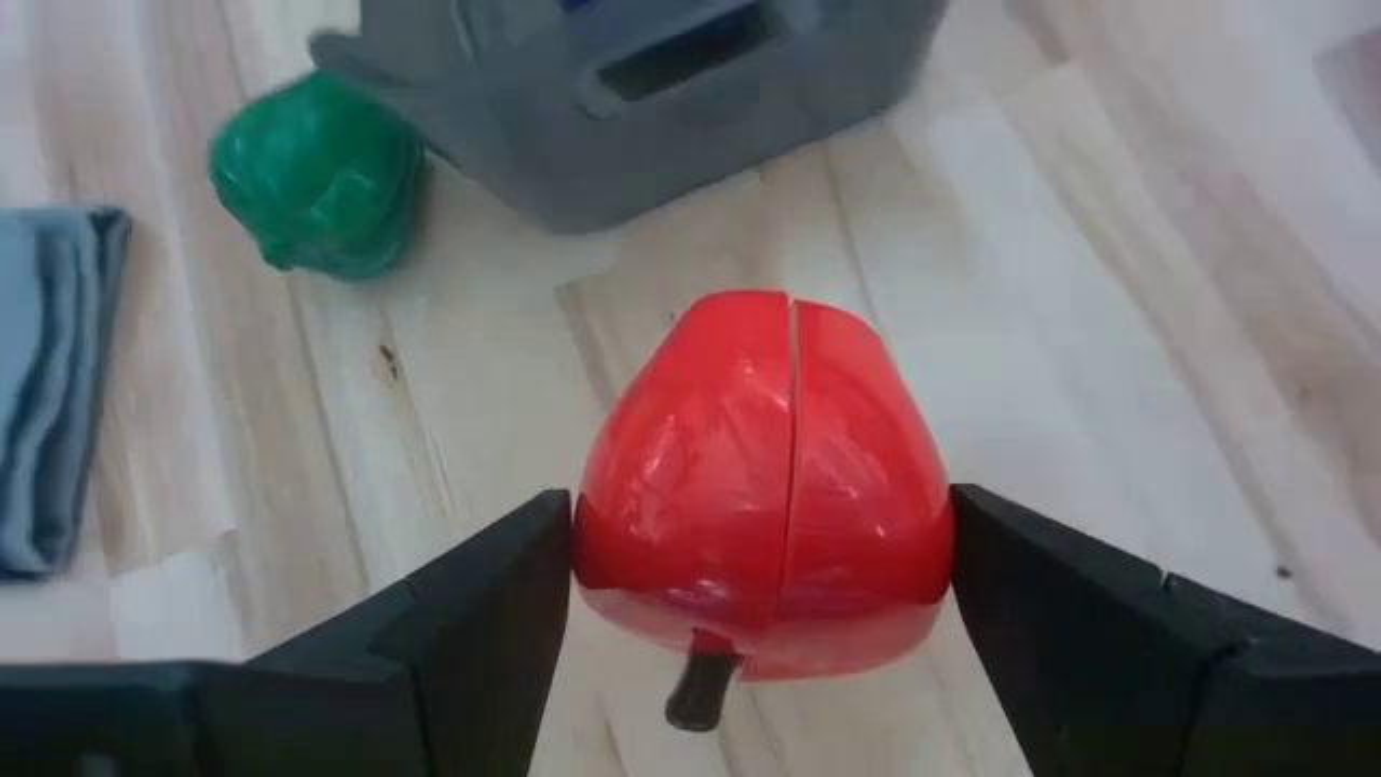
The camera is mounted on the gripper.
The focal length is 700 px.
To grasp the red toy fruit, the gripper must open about 52 mm.
